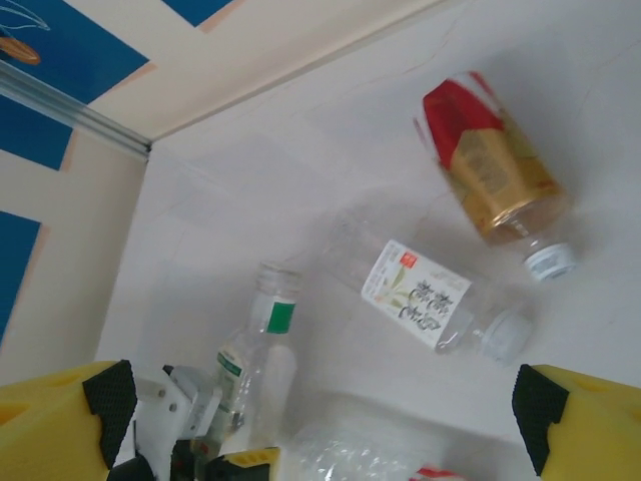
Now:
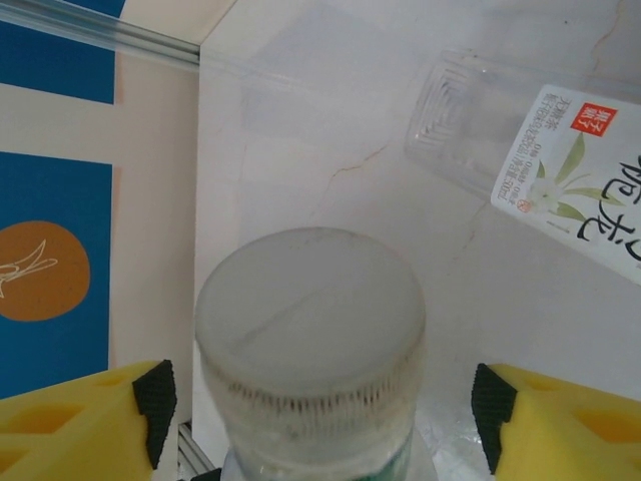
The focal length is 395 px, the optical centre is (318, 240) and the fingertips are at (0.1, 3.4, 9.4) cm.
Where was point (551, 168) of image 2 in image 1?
[389, 281]
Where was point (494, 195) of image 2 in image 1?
[363, 291]
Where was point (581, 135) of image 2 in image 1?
[403, 266]
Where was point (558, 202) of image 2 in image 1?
[392, 298]
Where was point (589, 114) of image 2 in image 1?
[407, 257]
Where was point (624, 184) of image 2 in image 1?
[418, 292]
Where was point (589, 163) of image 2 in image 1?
[405, 280]
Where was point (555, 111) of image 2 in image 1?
[393, 253]
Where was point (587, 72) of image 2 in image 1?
[413, 235]
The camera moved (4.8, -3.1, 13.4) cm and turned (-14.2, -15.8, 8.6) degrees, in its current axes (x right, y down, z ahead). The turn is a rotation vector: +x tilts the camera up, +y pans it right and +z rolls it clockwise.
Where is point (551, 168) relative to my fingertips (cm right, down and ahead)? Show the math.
In image 1: (389, 281)
Lens distortion: small
Without the rotation = (389, 281) rotated by (14.2, 15.8, -8.6) degrees = (510, 160)
Shift in x = 510 - 551 = -41 px
Pixels from centre = 510 - 318 = 192 px
Depth = (focal length · move right - pixels from centre · move ahead) / shift = (395 · 4.8 - 192 · 13.4) / (-41) = (1896 - 2572.8) / (-41) = -676.8 / (-41) = 16.5 cm
Right of the camera = (x - centre x) · depth / focal length = (551 - 318) · 16.5 / 395 = 9.7 cm
Down from the camera = (y - centre y) · depth / focal length = (168 - 240) · 16.5 / 395 = -3.0 cm
Offset = (right, down, depth) - fingertips = (9.7, -3.0, 16.5) - (0.1, 3.4, 9.4) = (9.6, -6.4, 7.1) cm
Would closing now pinch that exact spot? no
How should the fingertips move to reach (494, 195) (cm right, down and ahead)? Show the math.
In image 1: (363, 291)
Lens distortion: small
Without the rotation = (363, 291) rotated by (14.2, 15.8, -8.6) degrees = (480, 176)
Shift in y = 176 - 195 = -19 px
Pixels from centre = 176 - 240 = -64 px
Depth = (focal length · move down - pixels from centre · move ahead) / shift = (395 · (-3.1) - (-64) · 13.4) / (-19) = (-1224.5 - (-857.6)) / (-19) = -366.9 / (-19) = 19.3 cm
Right of the camera = (x - centre x) · depth / focal length = (494 - 318) · 19.3 / 395 = 8.6 cm
Down from the camera = (y - centre y) · depth / focal length = (195 - 240) · 19.3 / 395 = -2.2 cm
Offset = (right, down, depth) - fingertips = (8.6, -2.2, 19.3) - (0.1, 3.4, 9.4) = (8.5, -5.6, 9.9) cm
Would closing now pinch that exact spot? no
